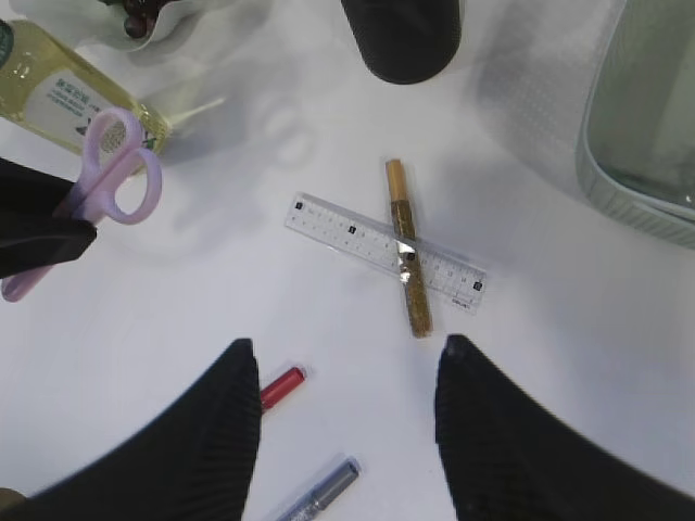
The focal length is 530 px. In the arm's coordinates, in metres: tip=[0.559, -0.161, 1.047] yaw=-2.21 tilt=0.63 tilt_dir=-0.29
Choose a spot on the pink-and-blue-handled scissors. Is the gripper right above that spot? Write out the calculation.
Pink-and-blue-handled scissors: at (90, 201)
Where the gripper would land: (427, 332)
Gap right in the picture ≈ -0.147 m
Gap up in the picture ≈ 0.067 m
Picture right, in the arm's axes = (cos(yaw), sin(yaw)) = (cos(-2.21), sin(-2.21)) = (-0.597, -0.803)
Picture up, in the arm's axes = (-sin(yaw), cos(yaw)) = (0.803, -0.597)
Move = gap right × picture right + gap up × picture up = -0.147 × (-0.597, -0.803) + 0.067 × (0.803, -0.597) = (0.142, 0.078) m
Goal = tip + move = (0.559, -0.161) + (0.142, 0.078) = (0.701, -0.083) m
Distance to move = √(0.142² + 0.078²) = 0.162 m
Lined up (within 0.02 m)? 0.162 ≥ 0.02, so no
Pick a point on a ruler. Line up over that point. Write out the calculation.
Ruler: at (349, 232)
Where the gripper would land: (427, 332)
Gap right in the picture ≈ -0.056 m
Gap up in the picture ≈ 0.074 m
Picture right, in the arm's axes = (cos(yaw), sin(yaw)) = (cos(-2.21), sin(-2.21)) = (-0.597, -0.803)
Picture up, in the arm's axes = (-sin(yaw), cos(yaw)) = (0.803, -0.597)
Move = gap right × picture right + gap up × picture up = -0.056 × (-0.597, -0.803) + 0.074 × (0.803, -0.597) = (0.093, 0.001) m
Goal = tip + move = (0.559, -0.161) + (0.093, 0.001) = (0.652, -0.160) m
Distance to move = √(0.093² + 0.001²) = 0.093 m
Lined up before the move (within 0.02 m)? 0.093 ≥ 0.02, so no
